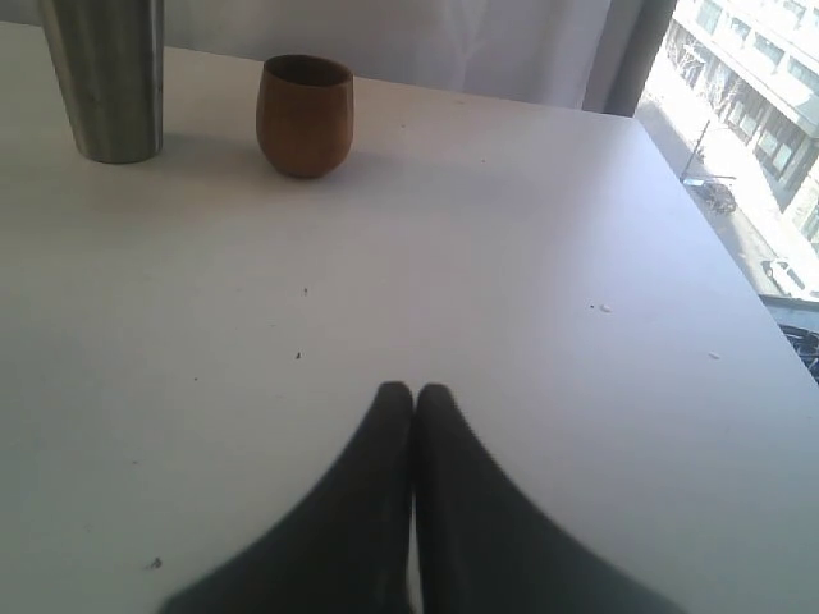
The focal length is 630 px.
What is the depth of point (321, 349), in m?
0.347
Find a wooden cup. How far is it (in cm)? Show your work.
Pixel: (303, 115)
Edges: (305, 55), (305, 178)
Span in the image = 178 - 55 = 123 px
Actual span ≈ 9.7 cm
Distance from the camera = focal length · actual span / span in the image = 630 · 9.7 / 123 = 49.7 cm
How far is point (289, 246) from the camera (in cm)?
42.3
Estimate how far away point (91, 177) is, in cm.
45.7
